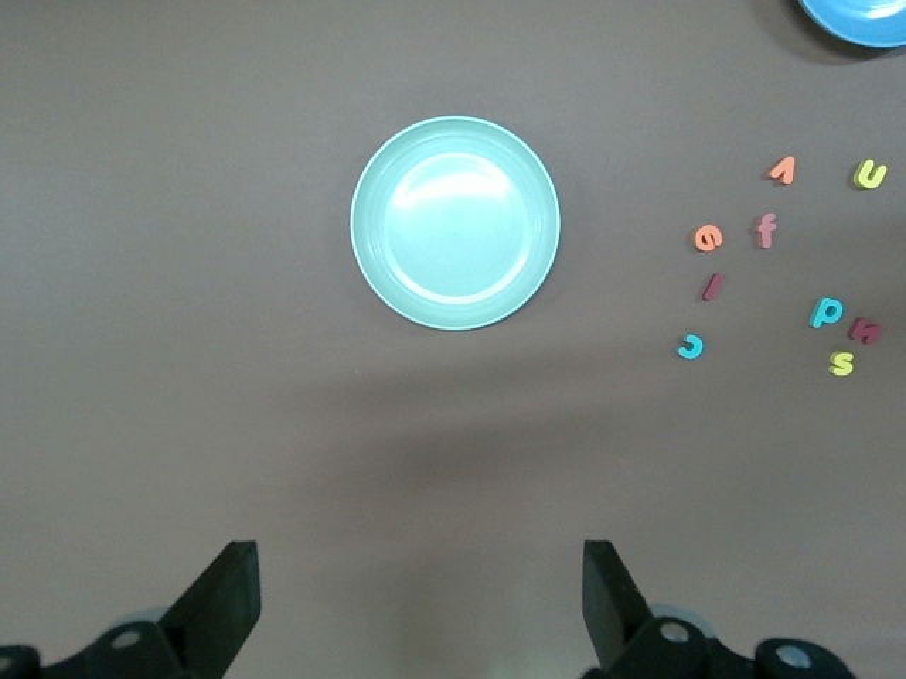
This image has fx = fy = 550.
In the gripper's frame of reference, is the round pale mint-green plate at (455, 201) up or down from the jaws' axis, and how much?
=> 0.169 metres up
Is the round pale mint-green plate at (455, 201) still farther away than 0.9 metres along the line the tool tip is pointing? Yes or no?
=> no
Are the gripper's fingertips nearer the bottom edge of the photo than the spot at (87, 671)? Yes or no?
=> no
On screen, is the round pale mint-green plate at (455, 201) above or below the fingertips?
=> above
